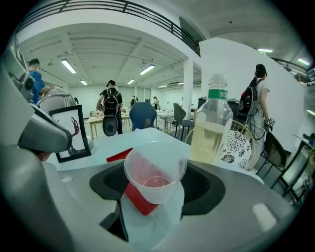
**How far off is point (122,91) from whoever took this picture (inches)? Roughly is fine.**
about 199 inches

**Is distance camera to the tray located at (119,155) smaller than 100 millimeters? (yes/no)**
no

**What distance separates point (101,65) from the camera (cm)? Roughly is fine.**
about 228 centimeters

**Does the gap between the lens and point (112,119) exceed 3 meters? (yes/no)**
no

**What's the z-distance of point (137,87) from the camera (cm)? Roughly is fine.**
about 500 centimeters

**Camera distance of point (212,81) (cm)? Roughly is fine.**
about 12 centimeters

